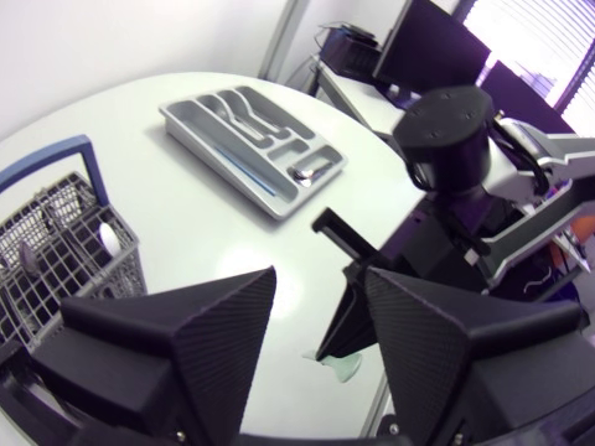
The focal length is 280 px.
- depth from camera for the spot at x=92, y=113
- Approximately 49.9cm
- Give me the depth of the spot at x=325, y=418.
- Approximately 29.7cm
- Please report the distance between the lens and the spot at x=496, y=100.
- Approximately 122.9cm
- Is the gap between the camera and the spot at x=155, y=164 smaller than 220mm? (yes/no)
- No
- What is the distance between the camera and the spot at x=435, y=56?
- Approximately 102.5cm
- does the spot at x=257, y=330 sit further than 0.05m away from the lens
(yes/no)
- Yes
